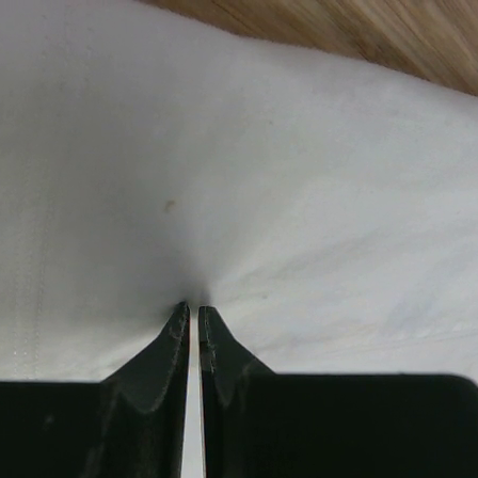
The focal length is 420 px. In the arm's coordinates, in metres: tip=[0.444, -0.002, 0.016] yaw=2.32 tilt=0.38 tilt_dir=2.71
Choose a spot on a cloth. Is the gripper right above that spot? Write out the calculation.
Cloth: at (235, 161)
Where the gripper would land: (194, 308)
Error right in the image ≈ 0.012 m
Error up in the image ≈ 0.057 m
Image right, in the arm's axes = (cos(yaw), sin(yaw)) = (cos(2.32), sin(2.32)) = (-0.681, 0.732)
Image up, in the arm's axes = (-sin(yaw), cos(yaw)) = (-0.732, -0.681)
Move = error right * image right + error up * image up = 0.012 * (-0.681, 0.732) + 0.057 * (-0.732, -0.681) = (-0.050, -0.030) m
Target = tip + move = (0.444, -0.002) + (-0.050, -0.030) = (0.394, -0.032) m
Length of the move = sqrt((-0.050)^2 + (-0.030)^2) = 0.058 m
Lined up (within 0.02 m)? 0.058 >= 0.02, so no
